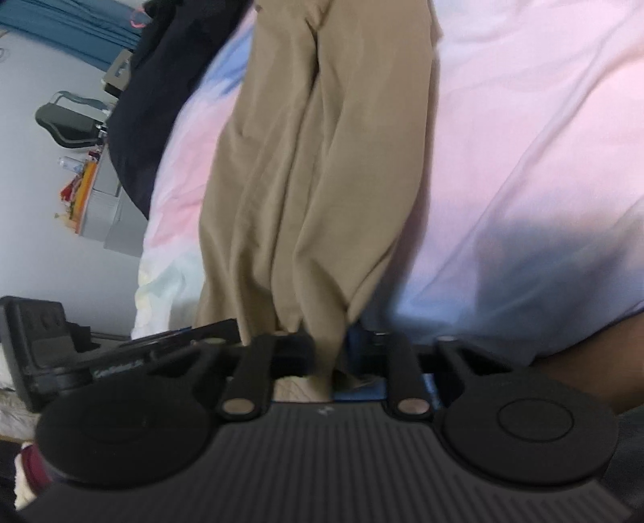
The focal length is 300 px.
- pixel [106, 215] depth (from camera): 101.9cm
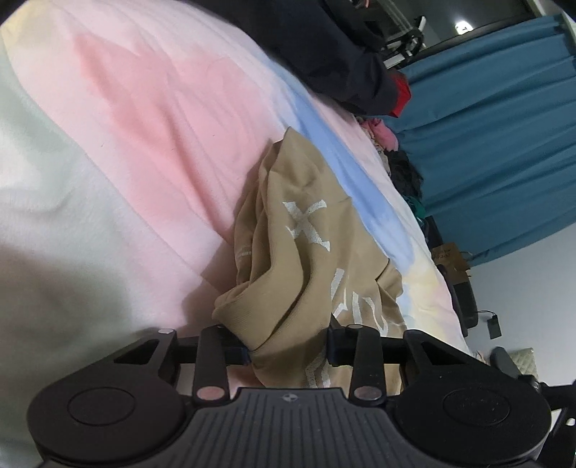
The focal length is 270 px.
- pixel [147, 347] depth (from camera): 8.3cm
